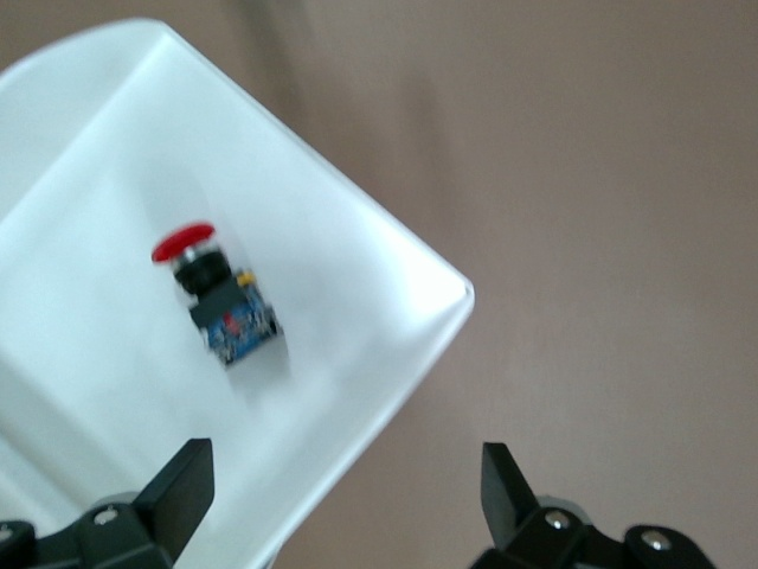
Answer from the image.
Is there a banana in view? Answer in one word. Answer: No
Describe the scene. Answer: A white, smooth-sided container sits on a plain brownish surface. Inside it lies a red mushroom-shaped push button with a black body and a blue patterned section at its base. Two black gripper fingers with visible screws reach in from the bottom of the view.
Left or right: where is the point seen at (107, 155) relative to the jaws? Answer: Left
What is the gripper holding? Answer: The gripper is open and isn't holding anything.
